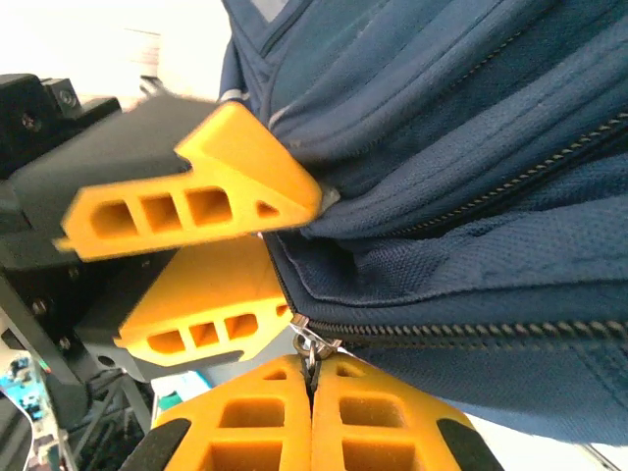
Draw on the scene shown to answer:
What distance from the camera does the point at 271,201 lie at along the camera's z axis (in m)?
0.090

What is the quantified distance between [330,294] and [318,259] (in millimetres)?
14

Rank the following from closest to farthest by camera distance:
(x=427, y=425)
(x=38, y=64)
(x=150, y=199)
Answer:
(x=427, y=425) < (x=150, y=199) < (x=38, y=64)

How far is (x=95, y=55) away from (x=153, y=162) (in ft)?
2.070

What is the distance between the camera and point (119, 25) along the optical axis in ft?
1.871

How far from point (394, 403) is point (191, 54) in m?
0.562

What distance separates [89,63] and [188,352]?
0.624 metres

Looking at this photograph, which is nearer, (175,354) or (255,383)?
(255,383)

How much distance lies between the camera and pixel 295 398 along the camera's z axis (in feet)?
0.228

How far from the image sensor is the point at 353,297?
8.8cm

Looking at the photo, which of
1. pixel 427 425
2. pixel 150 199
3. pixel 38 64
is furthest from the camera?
pixel 38 64

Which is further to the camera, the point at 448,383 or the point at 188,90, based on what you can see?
the point at 188,90

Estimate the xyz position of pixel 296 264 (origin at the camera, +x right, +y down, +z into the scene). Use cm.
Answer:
(-0.5, 0.8, 9.7)

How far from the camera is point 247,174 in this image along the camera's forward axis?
87mm

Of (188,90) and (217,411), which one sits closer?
(217,411)

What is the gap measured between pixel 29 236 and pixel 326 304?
70 mm

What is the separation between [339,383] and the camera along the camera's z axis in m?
0.075

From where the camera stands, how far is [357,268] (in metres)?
0.103

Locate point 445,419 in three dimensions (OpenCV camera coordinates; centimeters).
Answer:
(2.1, 3.1, 6.3)

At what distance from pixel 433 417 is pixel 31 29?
676 millimetres

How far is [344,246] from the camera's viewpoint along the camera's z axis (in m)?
0.107

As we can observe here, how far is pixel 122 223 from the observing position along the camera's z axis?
91 mm

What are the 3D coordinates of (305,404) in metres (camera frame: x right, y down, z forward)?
(-0.002, 0.030, 0.067)
